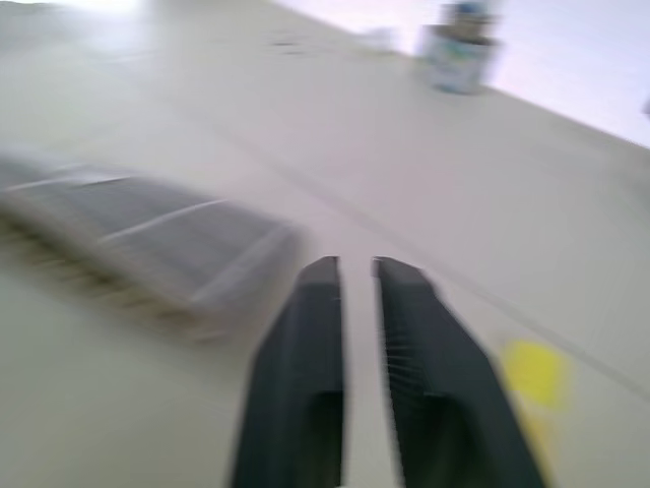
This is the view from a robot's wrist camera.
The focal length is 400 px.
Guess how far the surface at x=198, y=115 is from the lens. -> 38.5 cm
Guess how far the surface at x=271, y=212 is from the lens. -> 27.3 cm
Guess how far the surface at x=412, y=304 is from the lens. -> 7.3 cm
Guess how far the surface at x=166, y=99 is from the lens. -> 40.4 cm
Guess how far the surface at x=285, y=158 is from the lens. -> 34.5 cm
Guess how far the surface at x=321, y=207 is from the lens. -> 29.2 cm
